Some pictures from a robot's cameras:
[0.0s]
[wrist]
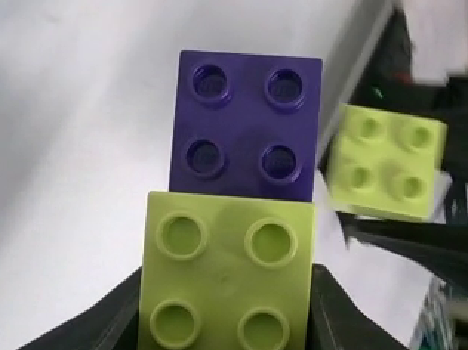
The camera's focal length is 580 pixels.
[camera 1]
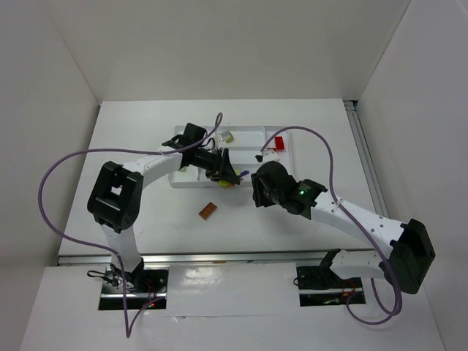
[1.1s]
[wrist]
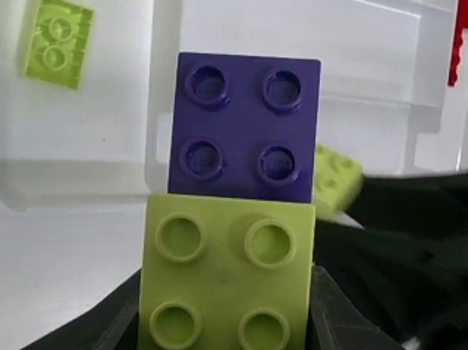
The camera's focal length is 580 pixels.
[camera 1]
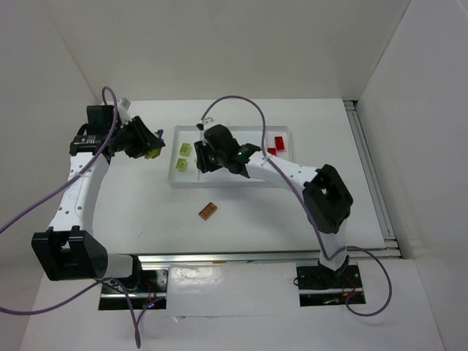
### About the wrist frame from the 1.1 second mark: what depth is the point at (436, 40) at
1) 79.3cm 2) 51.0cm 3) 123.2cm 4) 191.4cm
2

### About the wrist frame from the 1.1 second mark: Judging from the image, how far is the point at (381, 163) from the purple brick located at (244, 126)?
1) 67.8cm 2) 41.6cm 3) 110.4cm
2

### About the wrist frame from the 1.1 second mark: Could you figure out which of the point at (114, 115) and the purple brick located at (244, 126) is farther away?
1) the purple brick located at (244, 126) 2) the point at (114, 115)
2

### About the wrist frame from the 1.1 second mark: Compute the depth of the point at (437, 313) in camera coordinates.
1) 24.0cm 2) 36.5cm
1

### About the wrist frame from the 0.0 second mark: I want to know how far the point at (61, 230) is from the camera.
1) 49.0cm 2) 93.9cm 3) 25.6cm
3

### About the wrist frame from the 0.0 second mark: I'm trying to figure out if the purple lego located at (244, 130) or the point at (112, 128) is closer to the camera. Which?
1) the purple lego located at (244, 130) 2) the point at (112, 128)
1

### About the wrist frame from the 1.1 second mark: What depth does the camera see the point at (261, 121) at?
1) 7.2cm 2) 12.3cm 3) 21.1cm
2

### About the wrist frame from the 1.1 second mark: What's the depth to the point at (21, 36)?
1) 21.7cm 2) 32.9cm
2

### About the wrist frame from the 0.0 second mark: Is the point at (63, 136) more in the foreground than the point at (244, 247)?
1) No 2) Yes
1

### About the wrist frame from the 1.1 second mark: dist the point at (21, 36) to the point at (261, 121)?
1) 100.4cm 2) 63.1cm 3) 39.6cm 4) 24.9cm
4

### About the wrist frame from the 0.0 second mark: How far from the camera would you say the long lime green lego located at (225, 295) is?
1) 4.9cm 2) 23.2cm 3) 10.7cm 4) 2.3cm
3

